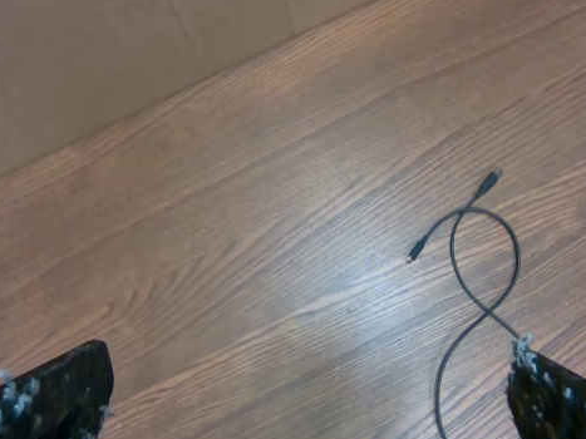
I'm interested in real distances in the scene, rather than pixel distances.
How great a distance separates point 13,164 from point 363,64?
21.17 inches

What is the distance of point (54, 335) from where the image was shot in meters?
0.55

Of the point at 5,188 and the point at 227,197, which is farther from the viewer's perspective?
the point at 5,188

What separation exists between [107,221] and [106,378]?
1.753 ft

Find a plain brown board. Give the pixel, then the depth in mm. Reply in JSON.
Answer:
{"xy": [102, 59], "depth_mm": 532}

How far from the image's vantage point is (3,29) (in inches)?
17.82

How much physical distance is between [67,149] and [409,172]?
1.657 ft

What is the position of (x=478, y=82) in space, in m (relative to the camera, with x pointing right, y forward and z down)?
(0.268, 0.571, -0.198)

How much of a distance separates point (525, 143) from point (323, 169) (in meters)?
0.28

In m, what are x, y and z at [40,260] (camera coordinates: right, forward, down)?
(-0.348, 0.581, 0.056)

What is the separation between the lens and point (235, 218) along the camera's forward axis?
0.56 metres

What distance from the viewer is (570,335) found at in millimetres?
459

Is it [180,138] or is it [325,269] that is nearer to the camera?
[325,269]

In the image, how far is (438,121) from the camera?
562mm

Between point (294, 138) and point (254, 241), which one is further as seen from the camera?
point (294, 138)

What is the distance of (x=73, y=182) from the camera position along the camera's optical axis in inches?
24.05

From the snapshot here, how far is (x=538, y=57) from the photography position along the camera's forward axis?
0.57m

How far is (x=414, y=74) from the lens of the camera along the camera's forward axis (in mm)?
589
